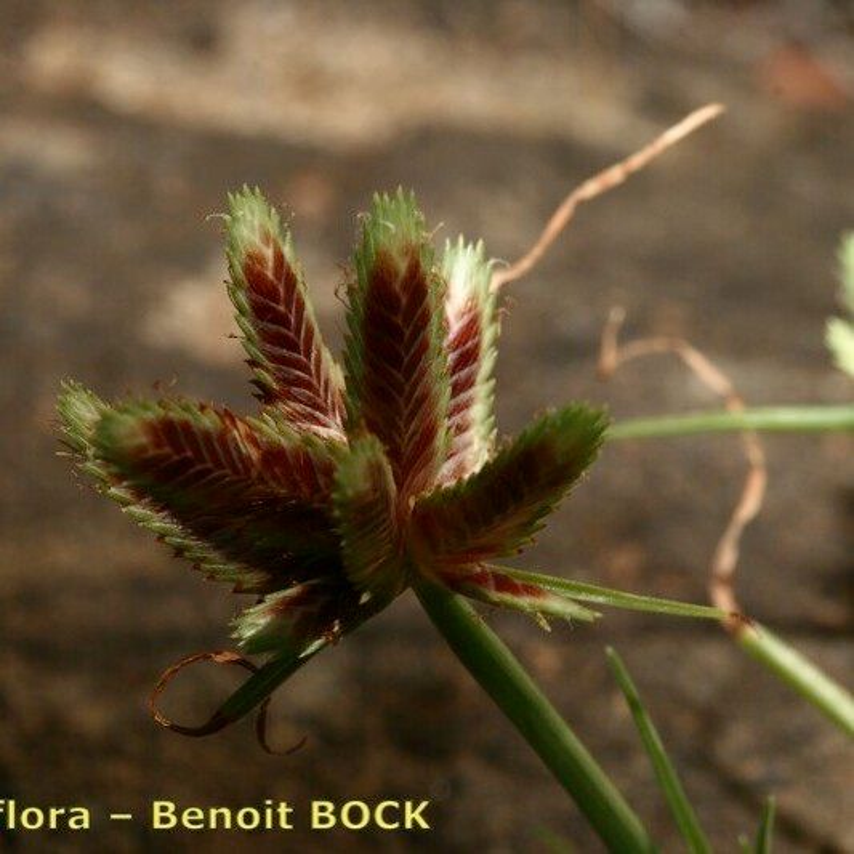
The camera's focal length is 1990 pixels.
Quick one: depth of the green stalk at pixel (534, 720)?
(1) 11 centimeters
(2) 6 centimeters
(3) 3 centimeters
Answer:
(2) 6 centimeters
